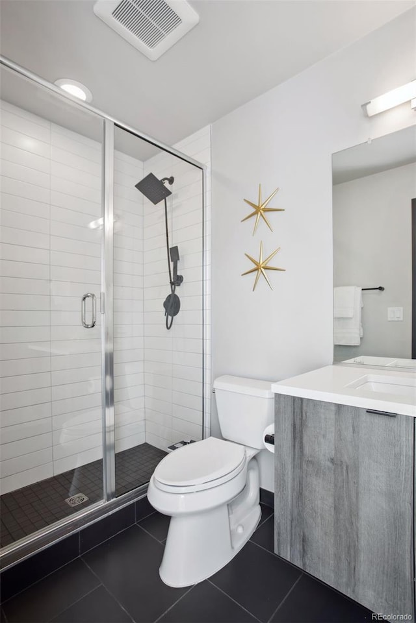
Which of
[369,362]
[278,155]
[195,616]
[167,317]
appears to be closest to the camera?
[195,616]

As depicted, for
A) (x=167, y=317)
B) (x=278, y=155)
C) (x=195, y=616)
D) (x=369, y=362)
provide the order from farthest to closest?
(x=167, y=317)
(x=278, y=155)
(x=369, y=362)
(x=195, y=616)

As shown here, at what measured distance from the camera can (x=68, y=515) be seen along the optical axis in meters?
1.51

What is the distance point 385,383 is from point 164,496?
1.04 metres

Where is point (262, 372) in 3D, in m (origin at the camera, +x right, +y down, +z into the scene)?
(0.33, 0.37, 1.90)

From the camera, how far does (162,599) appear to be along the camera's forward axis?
1.23 meters

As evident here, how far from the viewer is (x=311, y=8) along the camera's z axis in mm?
1378

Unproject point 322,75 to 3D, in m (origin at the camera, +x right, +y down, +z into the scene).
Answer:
(0.60, -1.24, 1.65)

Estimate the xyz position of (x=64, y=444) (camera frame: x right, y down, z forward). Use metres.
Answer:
(-0.78, 0.72, 1.70)

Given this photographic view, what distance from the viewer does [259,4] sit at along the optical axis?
1.36 meters

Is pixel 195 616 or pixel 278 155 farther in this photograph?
pixel 278 155

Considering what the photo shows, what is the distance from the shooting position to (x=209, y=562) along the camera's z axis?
4.45 ft

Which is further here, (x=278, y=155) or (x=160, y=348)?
(x=160, y=348)

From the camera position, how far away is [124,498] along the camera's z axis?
1695 mm

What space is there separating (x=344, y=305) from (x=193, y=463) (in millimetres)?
1060

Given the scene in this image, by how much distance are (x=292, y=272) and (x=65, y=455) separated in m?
1.59

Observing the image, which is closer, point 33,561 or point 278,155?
point 33,561

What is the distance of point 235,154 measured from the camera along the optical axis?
6.77 feet

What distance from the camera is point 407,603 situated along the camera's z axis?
0.93 meters

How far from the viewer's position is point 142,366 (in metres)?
2.15

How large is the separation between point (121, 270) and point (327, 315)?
3.97 ft

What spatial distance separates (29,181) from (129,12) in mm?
884

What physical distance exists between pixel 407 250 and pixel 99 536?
2.00 metres
